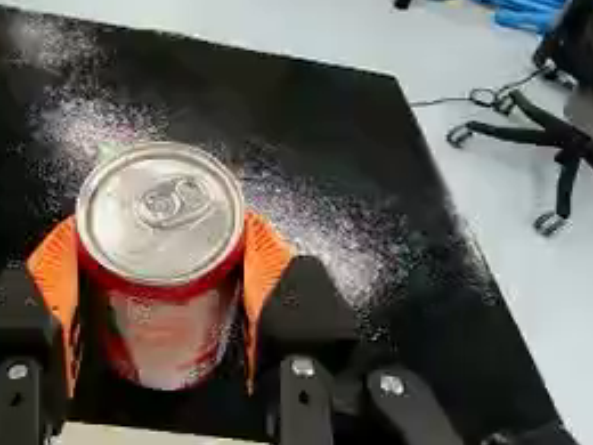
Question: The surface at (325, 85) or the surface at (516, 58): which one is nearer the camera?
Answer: the surface at (325, 85)

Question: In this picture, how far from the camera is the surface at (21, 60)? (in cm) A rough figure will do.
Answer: 38 centimetres

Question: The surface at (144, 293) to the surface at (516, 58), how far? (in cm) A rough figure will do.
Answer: 281 centimetres

